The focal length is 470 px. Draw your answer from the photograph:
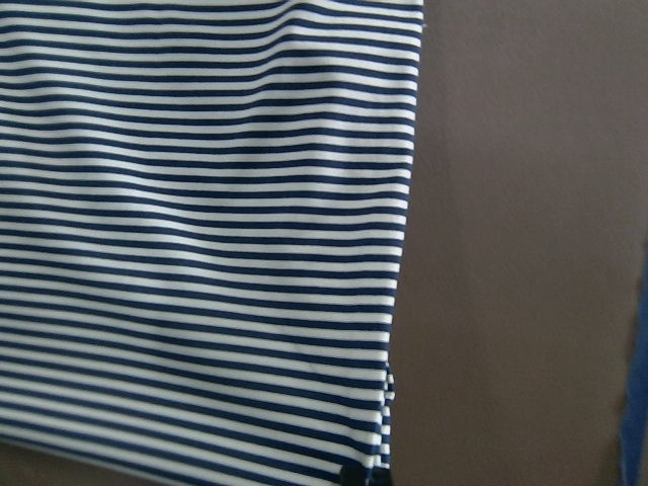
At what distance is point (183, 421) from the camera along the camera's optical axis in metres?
0.177

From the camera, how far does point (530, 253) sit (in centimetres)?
19.3

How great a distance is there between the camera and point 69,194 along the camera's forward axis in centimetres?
20.7

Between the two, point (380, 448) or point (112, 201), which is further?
point (112, 201)

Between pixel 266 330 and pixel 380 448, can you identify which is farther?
pixel 266 330

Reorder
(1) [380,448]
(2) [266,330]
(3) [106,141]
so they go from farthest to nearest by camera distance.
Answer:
1. (3) [106,141]
2. (2) [266,330]
3. (1) [380,448]

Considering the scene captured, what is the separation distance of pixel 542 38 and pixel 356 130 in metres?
0.087

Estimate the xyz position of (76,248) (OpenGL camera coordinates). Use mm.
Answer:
(-107, -3, -201)

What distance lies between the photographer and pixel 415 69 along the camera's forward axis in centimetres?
19.9

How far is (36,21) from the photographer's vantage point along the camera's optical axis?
0.718 feet

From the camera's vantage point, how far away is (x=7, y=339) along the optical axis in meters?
0.197

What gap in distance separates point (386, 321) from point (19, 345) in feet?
0.502

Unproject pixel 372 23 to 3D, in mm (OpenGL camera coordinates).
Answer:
(20, 95, -204)

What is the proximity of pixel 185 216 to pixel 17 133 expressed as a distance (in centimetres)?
9.2

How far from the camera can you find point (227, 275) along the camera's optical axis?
0.194 meters

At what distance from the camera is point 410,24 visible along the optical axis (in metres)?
0.202

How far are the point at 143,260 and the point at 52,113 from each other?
0.277ft

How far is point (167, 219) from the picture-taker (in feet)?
0.666

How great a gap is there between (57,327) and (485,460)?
186 millimetres

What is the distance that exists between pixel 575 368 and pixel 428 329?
6.0cm

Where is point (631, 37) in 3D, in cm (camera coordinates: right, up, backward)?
(12.7, 8.5, -19.3)

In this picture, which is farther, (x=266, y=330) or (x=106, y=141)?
(x=106, y=141)

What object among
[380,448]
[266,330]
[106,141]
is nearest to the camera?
[380,448]
